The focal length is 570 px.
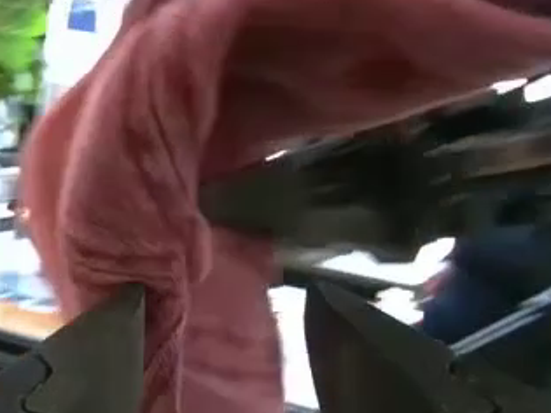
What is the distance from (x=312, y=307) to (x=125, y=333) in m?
0.04

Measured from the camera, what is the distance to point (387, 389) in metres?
0.08

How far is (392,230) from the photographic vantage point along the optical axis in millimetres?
207

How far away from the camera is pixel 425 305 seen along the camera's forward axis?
1005mm

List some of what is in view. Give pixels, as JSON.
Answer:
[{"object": "maroon hat", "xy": [198, 364]}]

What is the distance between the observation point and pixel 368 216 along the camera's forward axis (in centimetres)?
20.5

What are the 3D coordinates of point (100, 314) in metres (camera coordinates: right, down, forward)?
(-0.027, 0.017, 0.085)

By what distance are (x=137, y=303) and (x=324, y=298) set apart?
3.2 centimetres

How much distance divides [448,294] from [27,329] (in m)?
0.69

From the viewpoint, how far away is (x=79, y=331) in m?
0.08

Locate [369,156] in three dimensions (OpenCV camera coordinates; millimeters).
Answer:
(31, -17, 203)

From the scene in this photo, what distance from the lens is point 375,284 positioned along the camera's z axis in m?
0.99

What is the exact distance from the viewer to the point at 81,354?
71mm

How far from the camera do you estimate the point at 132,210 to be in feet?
0.38
